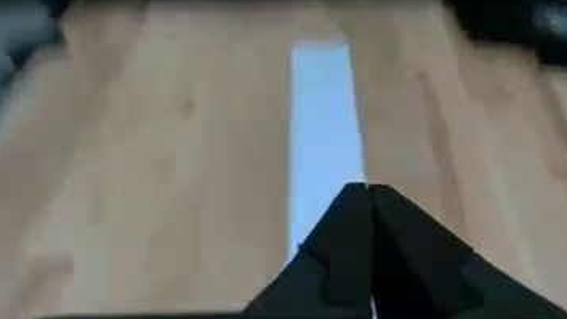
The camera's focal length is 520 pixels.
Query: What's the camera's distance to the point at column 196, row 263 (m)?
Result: 0.368 m
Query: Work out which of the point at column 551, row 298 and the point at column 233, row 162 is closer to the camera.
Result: the point at column 551, row 298
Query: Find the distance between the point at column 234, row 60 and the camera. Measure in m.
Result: 0.549 m
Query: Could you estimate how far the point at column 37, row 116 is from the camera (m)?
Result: 0.507 m
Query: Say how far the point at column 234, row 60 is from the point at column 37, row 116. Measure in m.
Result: 0.195 m
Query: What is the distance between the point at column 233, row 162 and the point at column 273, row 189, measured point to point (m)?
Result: 0.047 m
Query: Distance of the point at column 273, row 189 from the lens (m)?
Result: 0.412 m
